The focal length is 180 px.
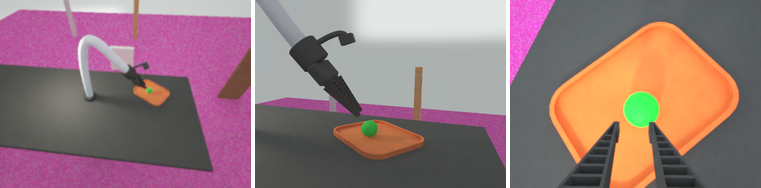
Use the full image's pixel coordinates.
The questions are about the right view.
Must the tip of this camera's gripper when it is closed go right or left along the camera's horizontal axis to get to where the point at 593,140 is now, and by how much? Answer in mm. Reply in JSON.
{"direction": "left", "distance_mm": 55}

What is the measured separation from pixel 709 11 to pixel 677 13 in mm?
52

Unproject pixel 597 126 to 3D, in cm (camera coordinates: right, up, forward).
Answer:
(-5.3, -4.6, 24.7)

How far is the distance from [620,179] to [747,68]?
0.759 ft

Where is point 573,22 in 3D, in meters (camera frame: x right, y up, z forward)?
(-0.109, 0.126, 0.311)

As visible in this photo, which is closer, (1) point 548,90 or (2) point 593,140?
(2) point 593,140

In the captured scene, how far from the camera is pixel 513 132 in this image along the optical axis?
10.22 inches

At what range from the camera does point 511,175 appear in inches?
9.49

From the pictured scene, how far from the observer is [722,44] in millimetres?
269

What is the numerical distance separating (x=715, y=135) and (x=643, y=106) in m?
0.107

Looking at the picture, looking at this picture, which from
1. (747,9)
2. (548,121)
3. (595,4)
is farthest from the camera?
(595,4)

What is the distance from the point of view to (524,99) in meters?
0.274

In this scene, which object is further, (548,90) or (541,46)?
(541,46)

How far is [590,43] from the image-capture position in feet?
0.964

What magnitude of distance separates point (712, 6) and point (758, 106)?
175 millimetres

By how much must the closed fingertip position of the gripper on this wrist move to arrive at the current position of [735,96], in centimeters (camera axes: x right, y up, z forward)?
(13.1, 3.0, 5.4)

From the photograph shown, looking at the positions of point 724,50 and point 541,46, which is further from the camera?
point 541,46

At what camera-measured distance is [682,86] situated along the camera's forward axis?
25.2 centimetres

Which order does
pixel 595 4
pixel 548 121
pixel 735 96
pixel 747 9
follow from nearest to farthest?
pixel 735 96 < pixel 548 121 < pixel 747 9 < pixel 595 4

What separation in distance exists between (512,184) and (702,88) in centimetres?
28.8

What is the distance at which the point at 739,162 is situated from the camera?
21.8cm

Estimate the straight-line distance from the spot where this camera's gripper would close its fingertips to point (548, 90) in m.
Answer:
0.168

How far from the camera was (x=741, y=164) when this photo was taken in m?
0.218

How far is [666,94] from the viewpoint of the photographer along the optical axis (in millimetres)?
251

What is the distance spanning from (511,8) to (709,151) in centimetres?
200.9

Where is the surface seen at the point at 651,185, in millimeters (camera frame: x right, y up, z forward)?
(20, -114, 220)
